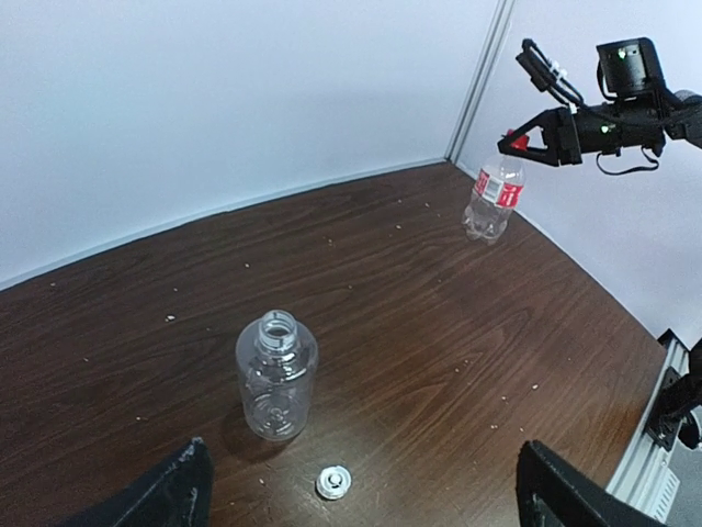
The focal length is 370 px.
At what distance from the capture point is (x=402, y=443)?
1.258 feet

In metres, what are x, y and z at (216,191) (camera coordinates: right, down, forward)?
(-0.248, -0.143, 0.591)

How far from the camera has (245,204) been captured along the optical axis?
621 millimetres

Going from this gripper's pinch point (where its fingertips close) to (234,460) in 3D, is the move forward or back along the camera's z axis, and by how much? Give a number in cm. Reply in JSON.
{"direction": "forward", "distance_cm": 23.8}

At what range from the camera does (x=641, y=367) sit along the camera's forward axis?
532 mm

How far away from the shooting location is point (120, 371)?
0.363m

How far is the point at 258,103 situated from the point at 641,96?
0.534 meters

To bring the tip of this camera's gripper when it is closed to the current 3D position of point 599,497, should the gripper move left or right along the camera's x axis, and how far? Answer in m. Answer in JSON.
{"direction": "right", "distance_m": 0.050}

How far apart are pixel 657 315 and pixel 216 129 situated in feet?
3.087

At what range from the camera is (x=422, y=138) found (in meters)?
0.848

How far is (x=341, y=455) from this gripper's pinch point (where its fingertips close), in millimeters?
303

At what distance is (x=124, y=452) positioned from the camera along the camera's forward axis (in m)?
0.302

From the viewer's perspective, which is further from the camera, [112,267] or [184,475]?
[112,267]

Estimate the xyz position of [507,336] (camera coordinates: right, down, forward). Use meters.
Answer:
(0.223, 0.094, 0.527)

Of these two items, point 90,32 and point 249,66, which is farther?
point 249,66

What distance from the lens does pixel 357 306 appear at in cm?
51.1

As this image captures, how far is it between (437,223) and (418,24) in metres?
0.396

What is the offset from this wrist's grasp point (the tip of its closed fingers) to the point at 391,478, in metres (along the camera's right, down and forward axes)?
(0.031, 0.163, 0.259)

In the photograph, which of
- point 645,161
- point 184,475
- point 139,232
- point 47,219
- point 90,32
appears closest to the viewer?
point 184,475

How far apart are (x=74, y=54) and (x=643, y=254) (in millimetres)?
1030

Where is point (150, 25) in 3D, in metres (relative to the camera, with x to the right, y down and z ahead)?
(-0.268, -0.317, 0.345)

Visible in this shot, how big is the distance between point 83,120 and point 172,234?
0.231m

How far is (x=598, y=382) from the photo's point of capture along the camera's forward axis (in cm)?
49.2

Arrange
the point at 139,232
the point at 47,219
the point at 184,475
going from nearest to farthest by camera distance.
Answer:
1. the point at 184,475
2. the point at 47,219
3. the point at 139,232

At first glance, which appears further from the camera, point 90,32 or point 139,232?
point 139,232

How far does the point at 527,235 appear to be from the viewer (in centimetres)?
73.9

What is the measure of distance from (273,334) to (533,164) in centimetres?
76.5
